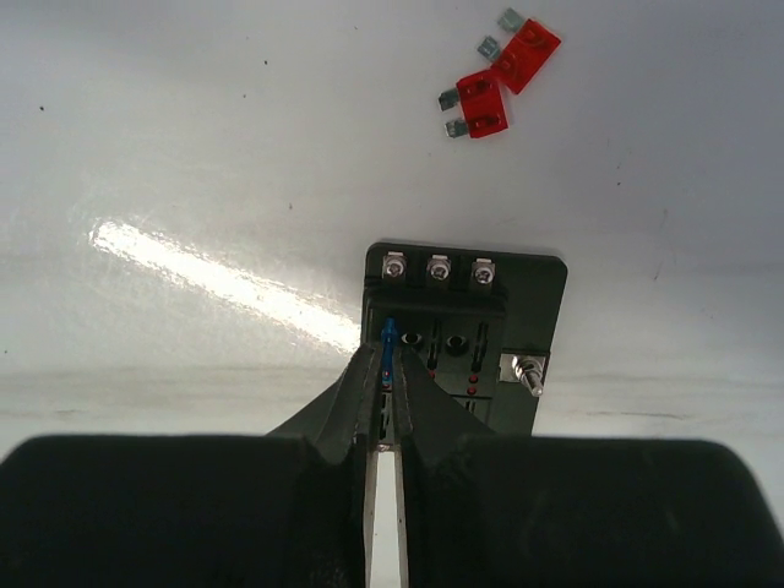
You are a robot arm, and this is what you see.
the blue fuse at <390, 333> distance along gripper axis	1.0 cm
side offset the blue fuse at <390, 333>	0.4 cm to the right
